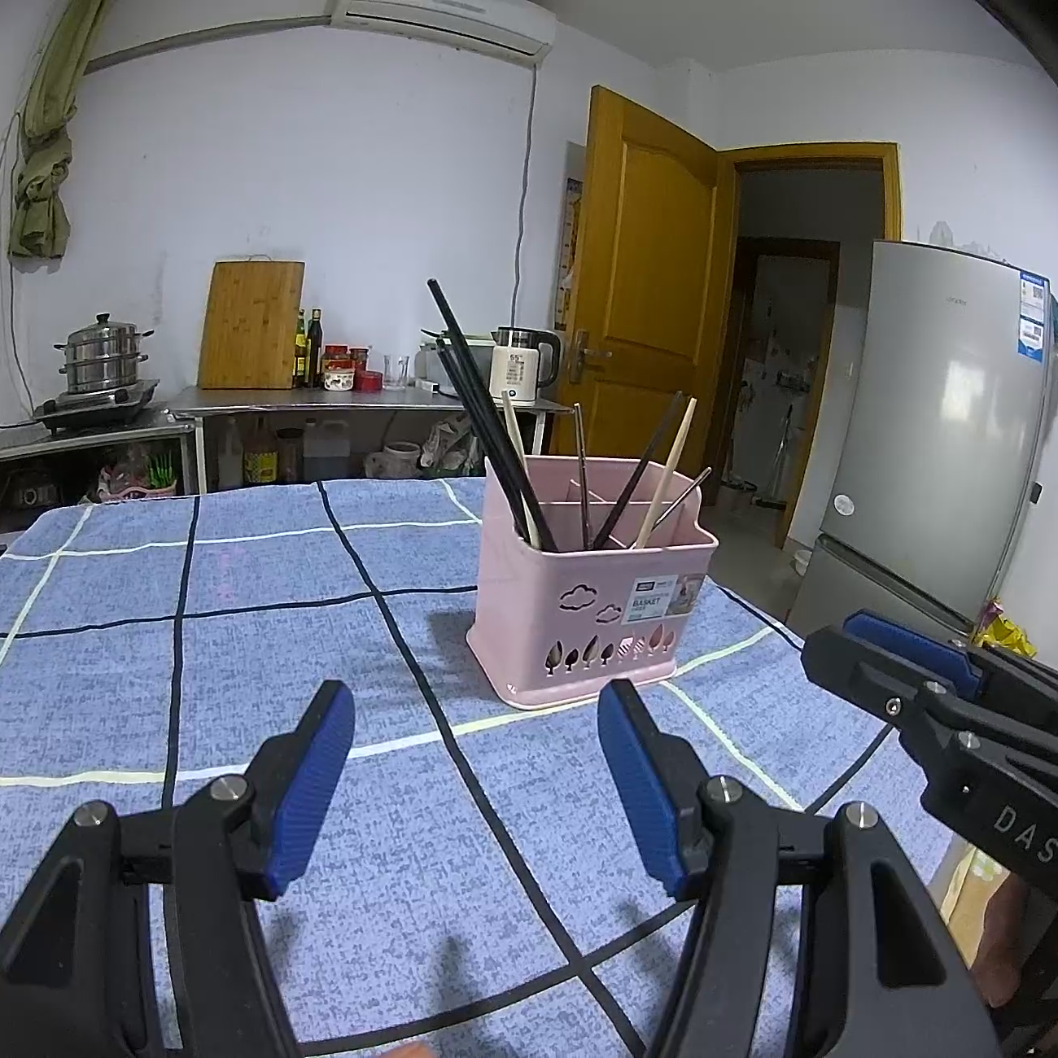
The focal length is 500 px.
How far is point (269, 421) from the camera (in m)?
1.470
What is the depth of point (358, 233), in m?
1.422
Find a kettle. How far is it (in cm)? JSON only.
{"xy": [513, 369], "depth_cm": 140.0}
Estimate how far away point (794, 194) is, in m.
2.031
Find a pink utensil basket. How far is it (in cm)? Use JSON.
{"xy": [568, 622], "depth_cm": 29.6}
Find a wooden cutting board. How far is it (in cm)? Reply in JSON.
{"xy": [247, 347], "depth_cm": 139.1}
